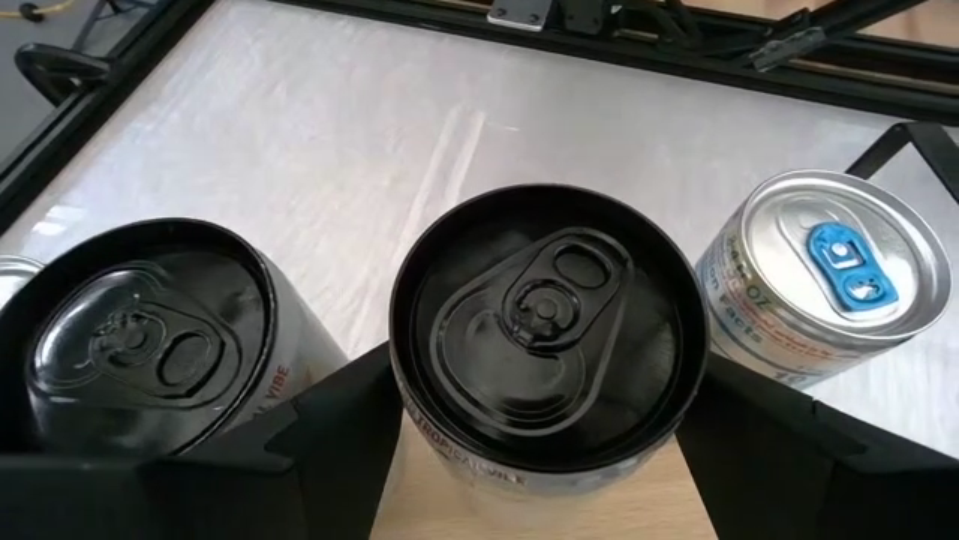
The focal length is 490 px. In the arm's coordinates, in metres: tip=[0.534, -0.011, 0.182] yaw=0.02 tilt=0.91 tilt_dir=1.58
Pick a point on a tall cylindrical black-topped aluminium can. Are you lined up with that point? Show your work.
Tall cylindrical black-topped aluminium can: pixel (547, 338)
Spot straight below the gripper: (528, 359)
Error right in the image: about 0.001 m
Error up in the image: about -0.006 m, ignoring height (the point only appears above the landing spot because of the viewpoint)
Image right, in the arm's axes = (cos(yaw), sin(yaw)) = (cos(0.02), sin(0.02)) = (1.000, 0.020)
Image up, in the arm's axes = (-sin(yaw), cos(yaw)) = (-0.020, 1.000)
Move = error right * image right + error up * image up = 0.001 * (1.000, 0.020) + (-0.006) * (-0.020, 1.000) = (0.001, -0.006) m
Target = tip + move = (0.534, -0.011) + (0.001, -0.006) = (0.535, -0.017) m
Length of the move = sqrt(0.001^2 + (-0.006)^2) = 0.006 m
Lined up (within 0.02 m)? 0.006 < 0.02, so yes
